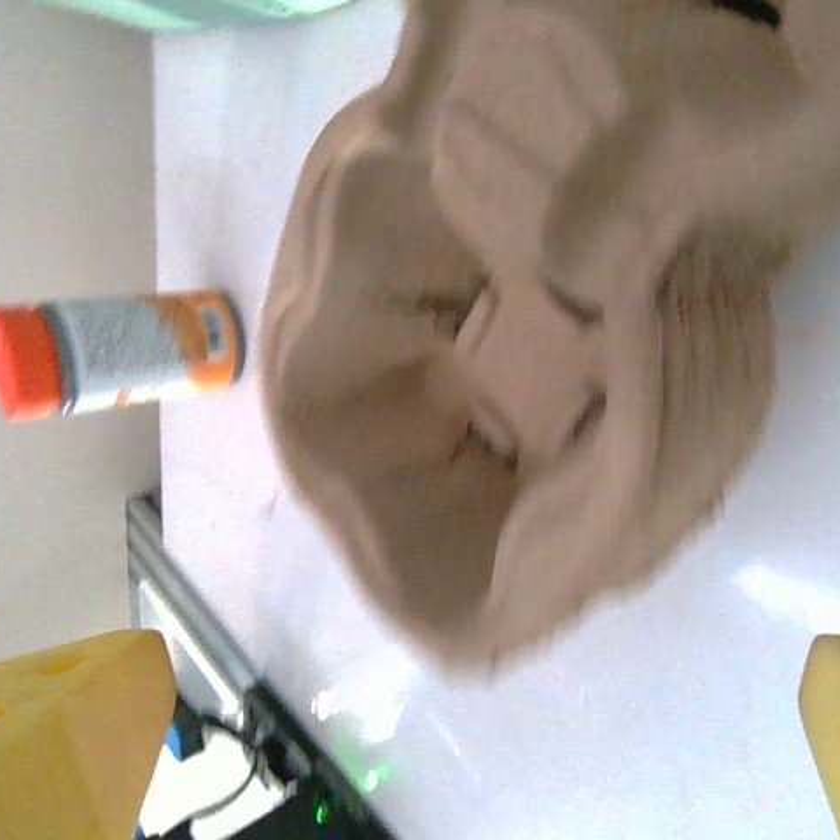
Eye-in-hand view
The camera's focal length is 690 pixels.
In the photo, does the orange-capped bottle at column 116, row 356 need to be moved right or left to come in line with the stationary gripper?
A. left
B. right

B.

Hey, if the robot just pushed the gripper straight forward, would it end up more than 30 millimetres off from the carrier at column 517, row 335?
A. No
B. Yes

A.

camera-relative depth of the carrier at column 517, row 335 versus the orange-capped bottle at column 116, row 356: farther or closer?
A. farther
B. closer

B.

